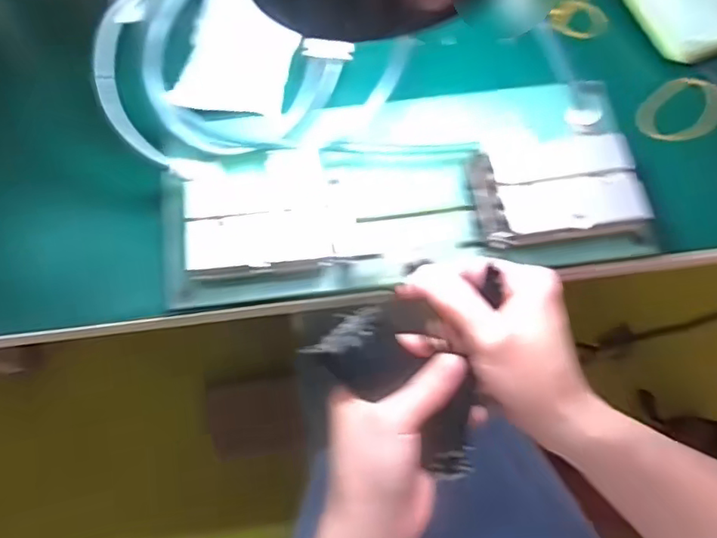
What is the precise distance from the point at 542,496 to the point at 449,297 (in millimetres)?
299

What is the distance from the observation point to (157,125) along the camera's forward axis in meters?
0.309

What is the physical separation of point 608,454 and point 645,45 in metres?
0.273

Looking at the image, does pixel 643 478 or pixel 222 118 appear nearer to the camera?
pixel 643 478

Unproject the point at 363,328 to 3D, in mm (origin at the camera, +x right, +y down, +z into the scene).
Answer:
(2, 34, 318)

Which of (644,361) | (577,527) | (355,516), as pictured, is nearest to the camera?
(355,516)

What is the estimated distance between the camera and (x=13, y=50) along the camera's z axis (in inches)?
17.56

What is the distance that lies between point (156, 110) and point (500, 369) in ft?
0.760

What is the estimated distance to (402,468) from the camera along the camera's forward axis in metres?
0.296

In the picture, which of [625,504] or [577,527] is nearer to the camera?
[625,504]

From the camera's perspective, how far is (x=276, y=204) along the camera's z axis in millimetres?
320

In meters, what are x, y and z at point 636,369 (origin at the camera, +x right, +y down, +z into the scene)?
(0.522, 0.191, 1.097)

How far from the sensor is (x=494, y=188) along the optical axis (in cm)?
32.2

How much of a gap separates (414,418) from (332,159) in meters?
0.153

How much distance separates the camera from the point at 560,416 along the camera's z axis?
29.3 cm

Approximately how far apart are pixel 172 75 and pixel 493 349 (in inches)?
10.14

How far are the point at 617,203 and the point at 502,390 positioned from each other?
0.401 feet

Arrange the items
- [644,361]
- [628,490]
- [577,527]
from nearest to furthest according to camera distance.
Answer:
[628,490], [577,527], [644,361]

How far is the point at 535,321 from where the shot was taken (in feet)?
0.970

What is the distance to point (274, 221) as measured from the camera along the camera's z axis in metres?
0.316

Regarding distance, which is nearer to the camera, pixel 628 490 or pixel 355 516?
pixel 355 516

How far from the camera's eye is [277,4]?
20.6cm

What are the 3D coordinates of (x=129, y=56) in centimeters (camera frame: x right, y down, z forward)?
(-12.4, -11.4, 29.6)
